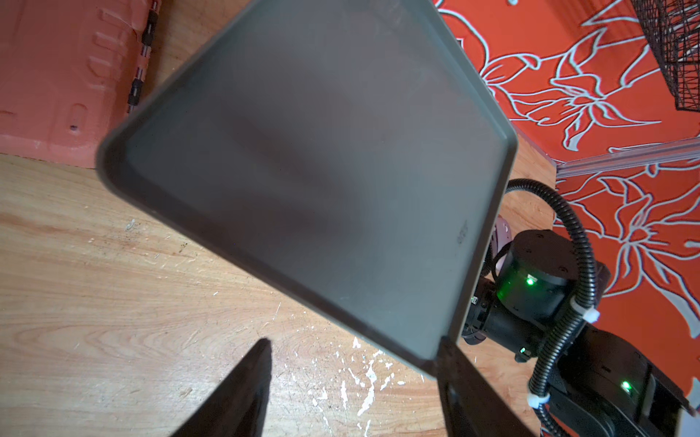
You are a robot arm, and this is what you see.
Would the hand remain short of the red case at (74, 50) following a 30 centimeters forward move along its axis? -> no
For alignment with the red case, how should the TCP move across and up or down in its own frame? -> left by 21.8 centimeters, up by 10.7 centimeters
